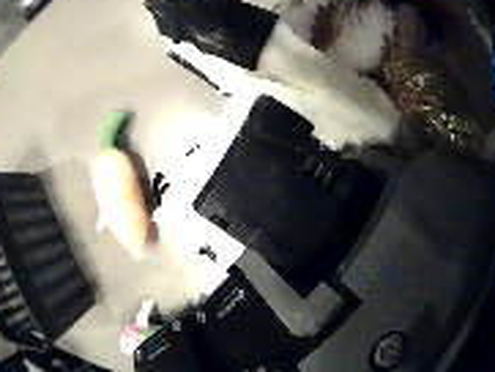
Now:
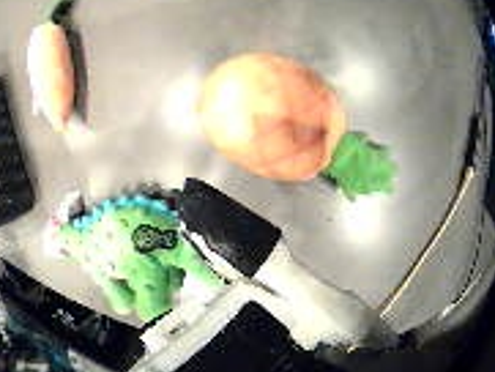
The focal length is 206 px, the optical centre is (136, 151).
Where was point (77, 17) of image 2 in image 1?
[136, 137]
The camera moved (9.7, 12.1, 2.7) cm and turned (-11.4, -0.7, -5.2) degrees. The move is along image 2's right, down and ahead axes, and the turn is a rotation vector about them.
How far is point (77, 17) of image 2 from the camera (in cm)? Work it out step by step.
Match in image 1: (136, 137)
Lens distortion: too large to triangulate
Estimated depth: about 27.3 cm
